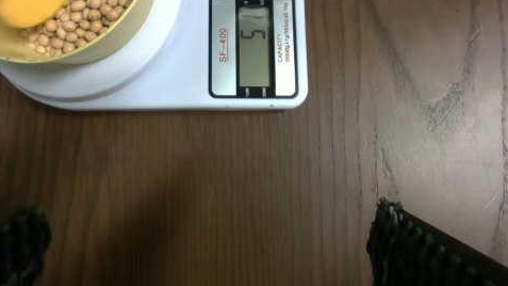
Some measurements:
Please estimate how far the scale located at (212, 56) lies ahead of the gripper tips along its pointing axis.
Close to 0.14 metres.
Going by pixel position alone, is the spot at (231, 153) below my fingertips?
No.
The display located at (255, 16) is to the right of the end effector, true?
Yes
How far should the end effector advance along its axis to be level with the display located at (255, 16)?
About 0.15 metres, forward only.
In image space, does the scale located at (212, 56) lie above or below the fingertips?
In the image, the scale located at (212, 56) is above the fingertips.
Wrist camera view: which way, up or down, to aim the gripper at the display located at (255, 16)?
Up, as the camera sees it.
